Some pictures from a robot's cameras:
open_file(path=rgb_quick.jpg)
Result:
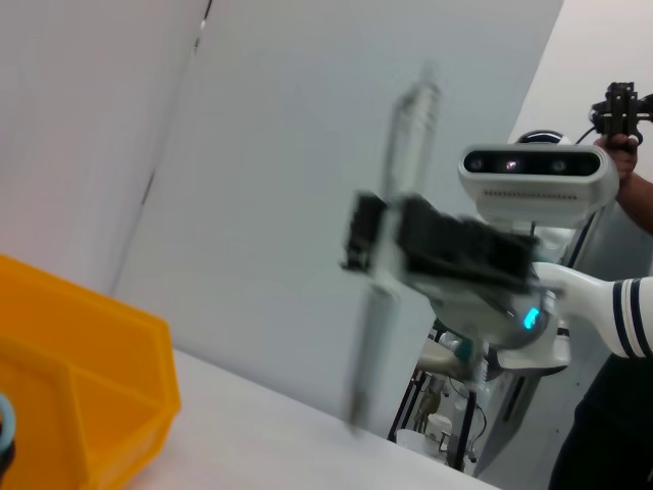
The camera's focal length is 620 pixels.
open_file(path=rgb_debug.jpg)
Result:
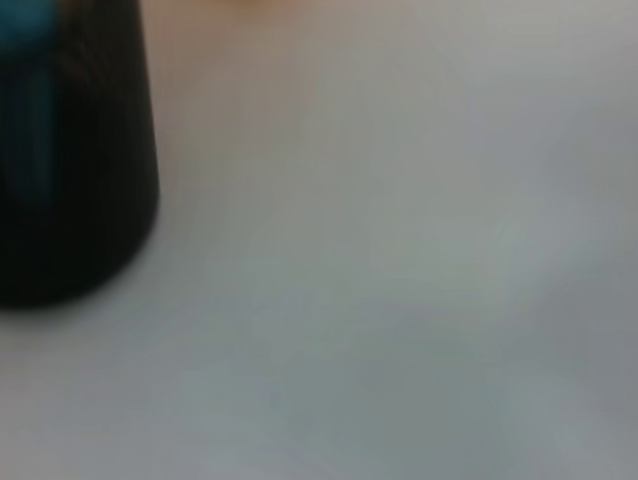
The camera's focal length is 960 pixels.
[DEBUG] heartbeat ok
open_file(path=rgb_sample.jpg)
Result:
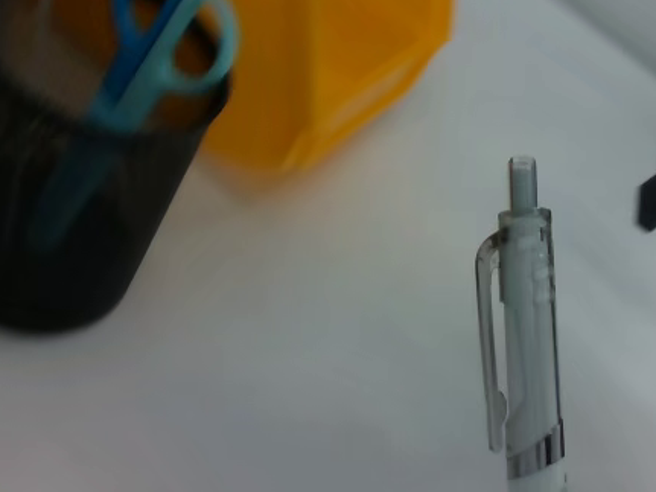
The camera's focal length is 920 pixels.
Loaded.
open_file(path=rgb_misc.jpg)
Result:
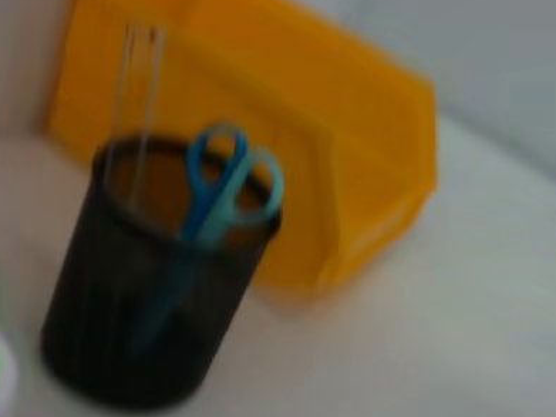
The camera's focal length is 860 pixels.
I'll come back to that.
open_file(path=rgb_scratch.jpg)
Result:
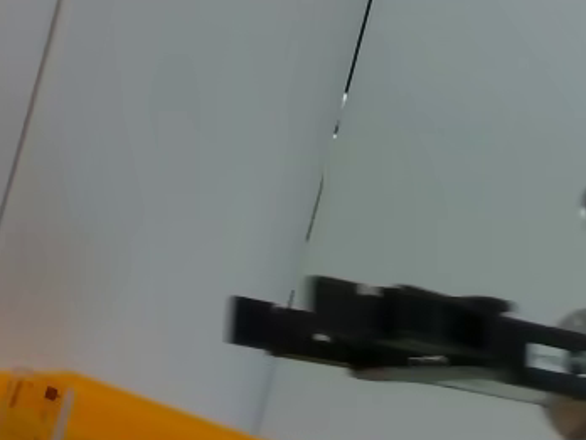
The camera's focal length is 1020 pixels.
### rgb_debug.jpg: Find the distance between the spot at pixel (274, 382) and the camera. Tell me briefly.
27.2 centimetres, roughly.

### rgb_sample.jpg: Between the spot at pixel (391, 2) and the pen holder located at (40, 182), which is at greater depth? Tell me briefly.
The spot at pixel (391, 2) is more distant.

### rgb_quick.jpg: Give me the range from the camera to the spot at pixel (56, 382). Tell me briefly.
The depth is 35.4 centimetres.

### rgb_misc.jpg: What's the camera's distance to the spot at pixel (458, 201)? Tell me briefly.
Close to 69.6 centimetres.

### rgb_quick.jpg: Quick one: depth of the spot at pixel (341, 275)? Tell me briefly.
Looks like 76.1 centimetres.

